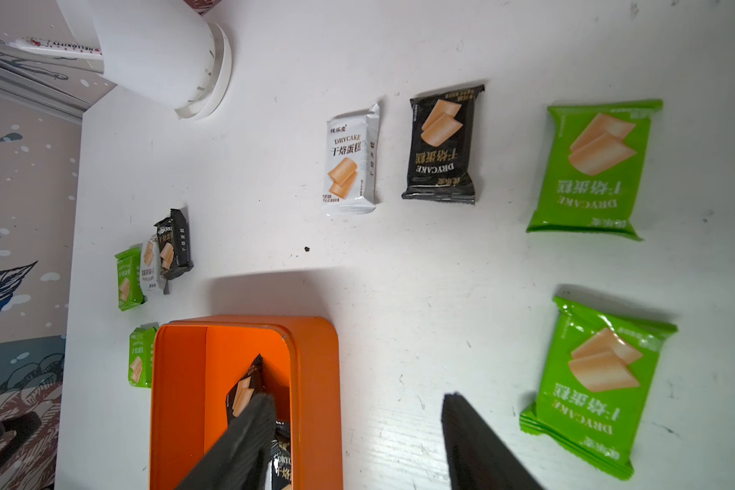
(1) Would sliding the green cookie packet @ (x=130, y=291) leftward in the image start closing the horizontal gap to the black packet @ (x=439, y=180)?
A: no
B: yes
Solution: A
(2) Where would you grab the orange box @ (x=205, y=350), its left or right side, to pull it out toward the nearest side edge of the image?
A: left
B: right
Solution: A
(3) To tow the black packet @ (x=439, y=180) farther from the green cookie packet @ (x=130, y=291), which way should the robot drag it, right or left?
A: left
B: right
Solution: B
